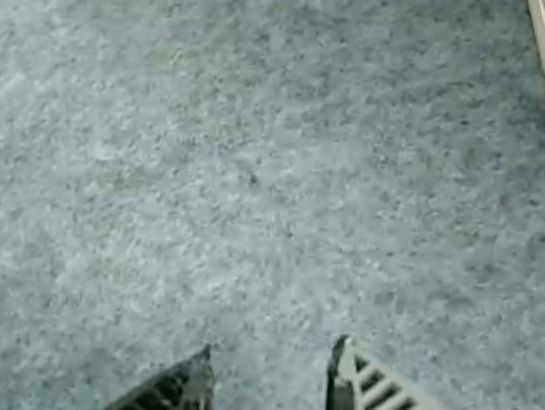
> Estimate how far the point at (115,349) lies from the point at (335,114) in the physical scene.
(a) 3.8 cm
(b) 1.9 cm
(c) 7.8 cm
c
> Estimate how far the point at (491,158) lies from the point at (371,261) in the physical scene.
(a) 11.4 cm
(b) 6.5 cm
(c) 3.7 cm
c
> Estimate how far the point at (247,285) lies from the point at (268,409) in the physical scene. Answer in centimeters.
2.9 cm
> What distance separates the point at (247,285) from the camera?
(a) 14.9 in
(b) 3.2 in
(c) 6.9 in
c
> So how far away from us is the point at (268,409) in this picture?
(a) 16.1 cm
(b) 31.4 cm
a
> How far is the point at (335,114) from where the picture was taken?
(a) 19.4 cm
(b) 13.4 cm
a
